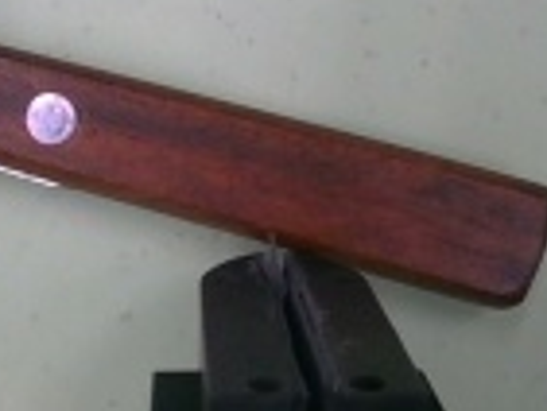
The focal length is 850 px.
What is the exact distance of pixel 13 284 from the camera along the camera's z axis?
0.391 ft

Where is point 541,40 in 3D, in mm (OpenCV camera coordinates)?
(38, -24, 127)

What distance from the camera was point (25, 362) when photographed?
119 millimetres

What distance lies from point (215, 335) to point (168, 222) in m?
0.040

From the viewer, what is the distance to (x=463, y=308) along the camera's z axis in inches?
4.86

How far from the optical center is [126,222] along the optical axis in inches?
4.71

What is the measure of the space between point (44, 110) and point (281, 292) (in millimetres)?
40

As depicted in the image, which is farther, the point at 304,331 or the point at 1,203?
the point at 1,203

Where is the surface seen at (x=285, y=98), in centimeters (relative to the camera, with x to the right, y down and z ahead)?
(0.1, -1.5, 12.4)

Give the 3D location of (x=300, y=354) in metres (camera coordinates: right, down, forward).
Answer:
(0.003, 0.015, 0.085)

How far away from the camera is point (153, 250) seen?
4.72 inches

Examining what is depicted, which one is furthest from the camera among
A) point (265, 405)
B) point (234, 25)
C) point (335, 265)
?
point (234, 25)

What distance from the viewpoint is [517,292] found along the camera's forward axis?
113 mm

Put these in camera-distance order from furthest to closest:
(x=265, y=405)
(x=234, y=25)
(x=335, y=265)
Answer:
(x=234, y=25), (x=335, y=265), (x=265, y=405)

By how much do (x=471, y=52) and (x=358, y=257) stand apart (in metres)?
0.041

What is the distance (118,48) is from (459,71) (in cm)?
4.9

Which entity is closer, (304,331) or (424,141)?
(304,331)

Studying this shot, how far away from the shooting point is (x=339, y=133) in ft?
0.369

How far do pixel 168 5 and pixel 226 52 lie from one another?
0.011 metres

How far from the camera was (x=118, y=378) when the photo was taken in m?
0.120

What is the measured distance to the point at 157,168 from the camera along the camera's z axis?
0.110 m

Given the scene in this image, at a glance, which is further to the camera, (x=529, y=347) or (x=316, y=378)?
(x=529, y=347)

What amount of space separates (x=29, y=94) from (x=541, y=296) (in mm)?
77
